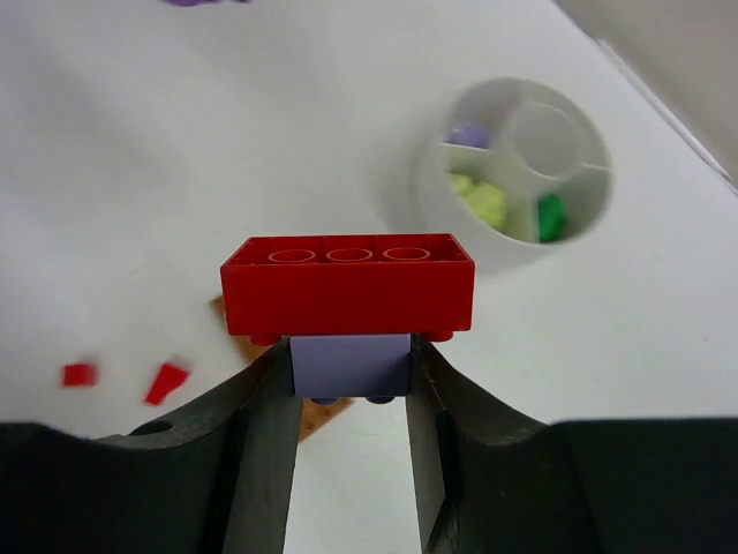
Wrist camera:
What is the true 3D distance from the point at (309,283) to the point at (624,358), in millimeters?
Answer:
~413 millimeters
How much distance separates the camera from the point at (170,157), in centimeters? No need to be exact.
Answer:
~39 centimeters
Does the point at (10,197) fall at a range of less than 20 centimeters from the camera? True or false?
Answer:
false
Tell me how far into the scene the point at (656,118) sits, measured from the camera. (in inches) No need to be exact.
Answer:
~21 inches
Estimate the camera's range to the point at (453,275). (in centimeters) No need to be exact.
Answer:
~12 centimeters
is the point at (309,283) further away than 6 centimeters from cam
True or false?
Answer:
true
